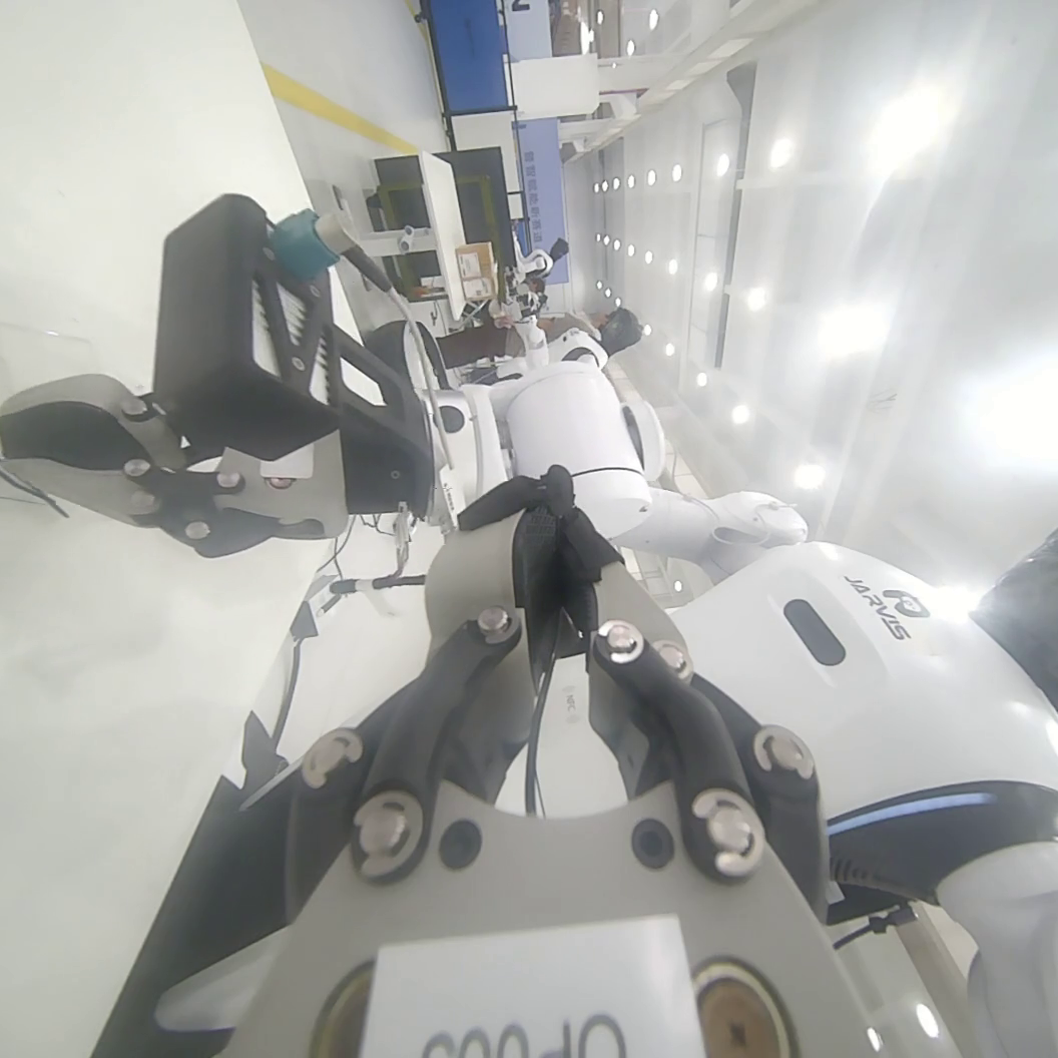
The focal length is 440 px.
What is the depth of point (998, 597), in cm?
46.5
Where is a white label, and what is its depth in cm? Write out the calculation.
Location: (608, 990)
Edges: (373, 986), (691, 986)
Span in the image = 691 - 373 = 318 px
True span ~ 3.4 cm
Depth = focal length * true span / span in the image = 440 * 3.4 / 318 = 4.7 cm
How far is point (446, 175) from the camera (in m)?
2.072
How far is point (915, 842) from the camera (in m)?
0.325
